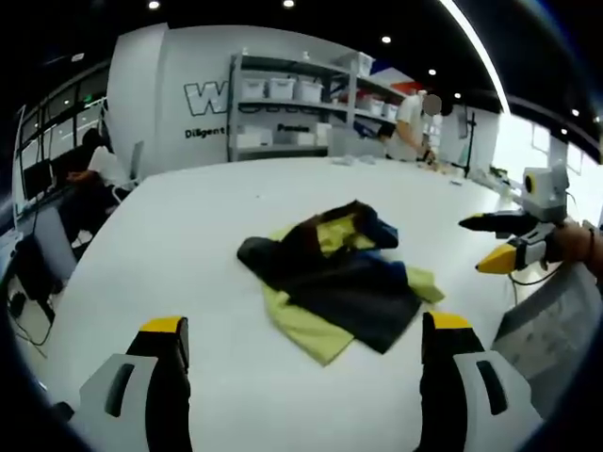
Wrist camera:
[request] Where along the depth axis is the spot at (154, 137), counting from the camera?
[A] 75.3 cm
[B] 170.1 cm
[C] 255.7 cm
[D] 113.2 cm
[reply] [B] 170.1 cm
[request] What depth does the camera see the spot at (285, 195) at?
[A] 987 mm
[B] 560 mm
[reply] [B] 560 mm
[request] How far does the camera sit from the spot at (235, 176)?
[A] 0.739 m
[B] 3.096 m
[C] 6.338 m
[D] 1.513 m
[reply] [A] 0.739 m
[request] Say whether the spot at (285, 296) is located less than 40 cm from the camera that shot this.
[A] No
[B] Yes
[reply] [B] Yes
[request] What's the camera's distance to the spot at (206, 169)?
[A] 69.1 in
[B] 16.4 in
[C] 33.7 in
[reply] [C] 33.7 in
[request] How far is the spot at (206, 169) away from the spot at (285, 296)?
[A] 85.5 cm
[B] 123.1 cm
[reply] [A] 85.5 cm
